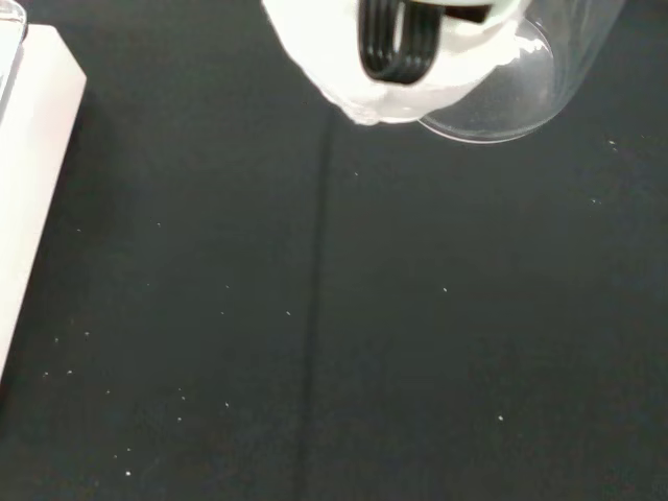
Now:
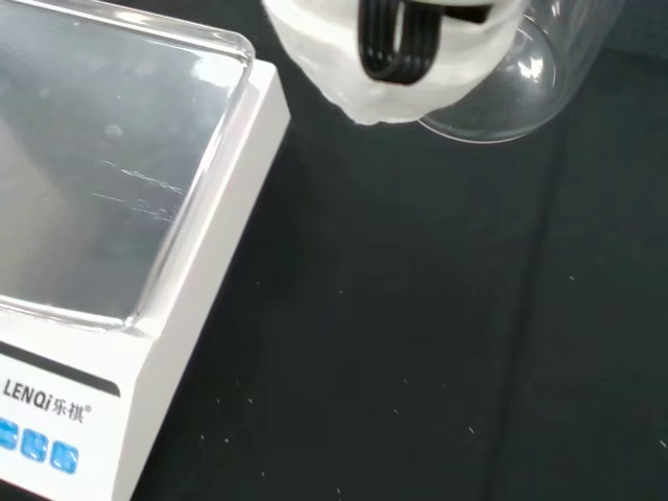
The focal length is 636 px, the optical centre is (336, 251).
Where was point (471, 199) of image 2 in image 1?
[261, 125]
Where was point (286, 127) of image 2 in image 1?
[84, 87]
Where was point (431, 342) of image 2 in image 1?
[242, 249]
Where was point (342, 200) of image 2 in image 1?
[147, 144]
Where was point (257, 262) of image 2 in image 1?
[74, 210]
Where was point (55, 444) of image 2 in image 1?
out of view
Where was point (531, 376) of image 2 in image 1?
[329, 259]
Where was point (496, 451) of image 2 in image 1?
[307, 324]
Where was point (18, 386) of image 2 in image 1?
out of view
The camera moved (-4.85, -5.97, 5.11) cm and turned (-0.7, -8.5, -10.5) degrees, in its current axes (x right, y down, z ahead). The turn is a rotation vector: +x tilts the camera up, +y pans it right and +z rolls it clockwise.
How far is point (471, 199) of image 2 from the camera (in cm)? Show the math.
In image 1: (261, 125)
Lens distortion: small
Without the rotation = (261, 125) rotated by (0.7, 8.5, 10.5) degrees = (380, 114)
Disparity in x = 380 - 471 = -91 px
Pixels from centre = 380 - 336 = 44 px
Depth = (focal length * move right - pixels from centre * move ahead) / disparity = (636 * (-4.85) - 44 * 5.11) / (-91) = (-3084.6 - 224.84) / (-91) = -3309.44 / (-91) = 36.4 cm
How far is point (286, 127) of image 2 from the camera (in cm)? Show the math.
In image 1: (84, 87)
Lens distortion: small
Without the rotation = (84, 87) rotated by (0.7, 8.5, 10.5) degrees = (219, 53)
Disparity in y = 53 - 127 = -74 px
Pixels from centre = 53 - 251 = -198 px
Depth = (focal length * move down - pixels from centre * move ahead) / disparity = (636 * (-5.97) - (-198) * 5.11) / (-74) = (-3796.92 - (-1011.78)) / (-74) = -2785.14 / (-74) = 37.6 cm
